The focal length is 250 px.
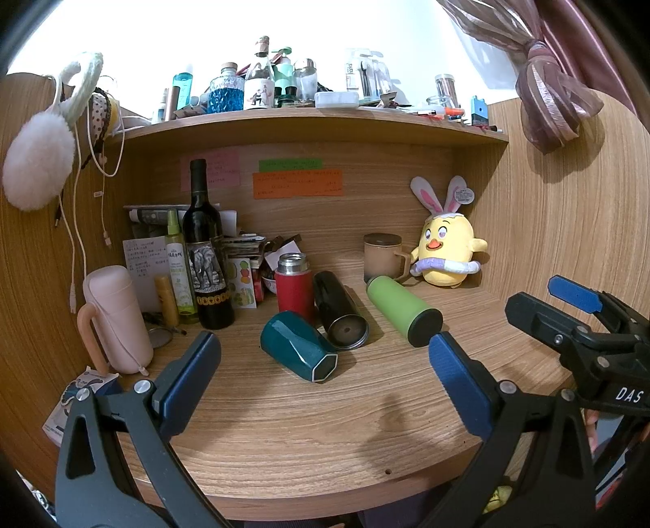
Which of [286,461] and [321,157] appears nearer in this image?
[286,461]

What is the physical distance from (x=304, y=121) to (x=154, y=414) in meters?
0.401

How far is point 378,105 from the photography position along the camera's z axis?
1.123 feet

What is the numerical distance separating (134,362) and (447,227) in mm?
650

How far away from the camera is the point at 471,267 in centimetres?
47.9

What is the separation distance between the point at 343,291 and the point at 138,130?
45.2 cm

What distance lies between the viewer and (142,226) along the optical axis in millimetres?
393

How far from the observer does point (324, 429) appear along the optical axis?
0.220 metres

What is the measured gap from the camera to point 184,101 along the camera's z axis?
0.357 metres

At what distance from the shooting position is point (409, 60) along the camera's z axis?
0.503 meters

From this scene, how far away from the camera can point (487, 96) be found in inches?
16.94

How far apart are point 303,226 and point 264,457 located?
0.490 m

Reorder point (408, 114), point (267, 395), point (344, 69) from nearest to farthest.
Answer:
point (267, 395)
point (408, 114)
point (344, 69)

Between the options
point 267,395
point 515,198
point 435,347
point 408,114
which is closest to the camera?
point 435,347

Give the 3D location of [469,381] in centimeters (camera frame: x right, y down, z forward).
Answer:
(5.1, 4.2, 7.0)

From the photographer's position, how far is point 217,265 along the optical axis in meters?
0.387

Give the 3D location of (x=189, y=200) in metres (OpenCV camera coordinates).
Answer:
(-0.321, -0.148, 0.515)

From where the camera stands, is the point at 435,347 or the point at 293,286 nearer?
the point at 435,347

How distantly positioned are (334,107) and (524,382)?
47.9 cm

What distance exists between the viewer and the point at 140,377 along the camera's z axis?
0.852 feet

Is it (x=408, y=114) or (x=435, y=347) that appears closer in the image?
(x=435, y=347)

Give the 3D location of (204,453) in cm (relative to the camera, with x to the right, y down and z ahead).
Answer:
(-12.1, 19.2, 17.4)

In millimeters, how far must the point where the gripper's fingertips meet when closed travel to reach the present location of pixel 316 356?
163

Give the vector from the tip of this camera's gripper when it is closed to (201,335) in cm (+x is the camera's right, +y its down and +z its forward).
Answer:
(-5.4, -0.3, -3.4)

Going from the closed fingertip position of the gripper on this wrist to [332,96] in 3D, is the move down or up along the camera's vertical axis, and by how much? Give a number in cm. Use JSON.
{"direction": "up", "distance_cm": 27.1}

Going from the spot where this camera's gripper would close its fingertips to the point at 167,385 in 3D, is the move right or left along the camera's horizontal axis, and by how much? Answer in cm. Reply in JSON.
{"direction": "left", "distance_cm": 5.3}

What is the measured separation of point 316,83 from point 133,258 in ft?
1.624
